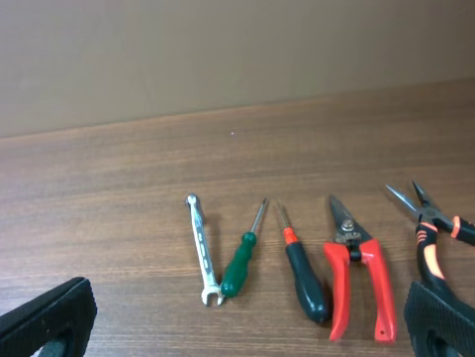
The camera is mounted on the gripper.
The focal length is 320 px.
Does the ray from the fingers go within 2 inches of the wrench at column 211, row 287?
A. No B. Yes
A
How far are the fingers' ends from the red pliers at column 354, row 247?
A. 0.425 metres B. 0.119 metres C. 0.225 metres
C
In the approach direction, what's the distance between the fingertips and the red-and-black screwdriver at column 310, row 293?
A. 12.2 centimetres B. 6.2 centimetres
A
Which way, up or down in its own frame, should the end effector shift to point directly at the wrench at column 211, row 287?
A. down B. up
A
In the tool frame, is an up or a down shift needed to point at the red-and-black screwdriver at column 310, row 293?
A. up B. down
B
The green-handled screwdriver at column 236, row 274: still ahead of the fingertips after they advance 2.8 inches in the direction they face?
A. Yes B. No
A
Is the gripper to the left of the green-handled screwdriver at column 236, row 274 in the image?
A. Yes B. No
B
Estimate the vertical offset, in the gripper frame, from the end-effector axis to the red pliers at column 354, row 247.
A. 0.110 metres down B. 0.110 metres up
A
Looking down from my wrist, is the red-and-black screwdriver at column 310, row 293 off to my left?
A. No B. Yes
A
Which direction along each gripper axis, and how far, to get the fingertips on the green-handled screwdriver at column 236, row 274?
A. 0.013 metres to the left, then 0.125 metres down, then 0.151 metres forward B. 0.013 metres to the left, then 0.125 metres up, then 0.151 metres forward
A
